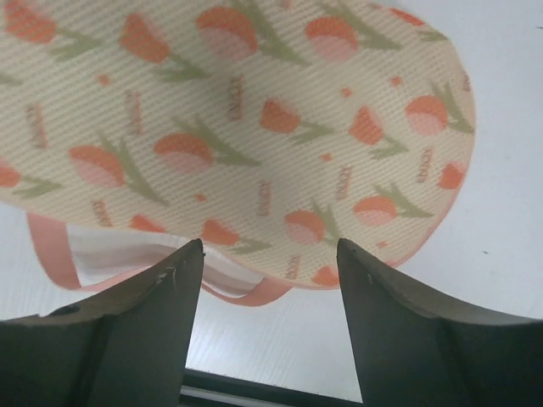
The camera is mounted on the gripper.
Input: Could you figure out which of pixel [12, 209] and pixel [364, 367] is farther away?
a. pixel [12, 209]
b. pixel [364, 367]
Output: a
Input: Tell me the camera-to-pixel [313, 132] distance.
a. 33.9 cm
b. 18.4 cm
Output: b
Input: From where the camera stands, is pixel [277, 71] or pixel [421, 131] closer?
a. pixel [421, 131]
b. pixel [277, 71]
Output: b
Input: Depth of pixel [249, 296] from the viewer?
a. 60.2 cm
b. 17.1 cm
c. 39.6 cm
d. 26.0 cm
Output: d
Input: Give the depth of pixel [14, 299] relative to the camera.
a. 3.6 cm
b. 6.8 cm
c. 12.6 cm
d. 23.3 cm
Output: d
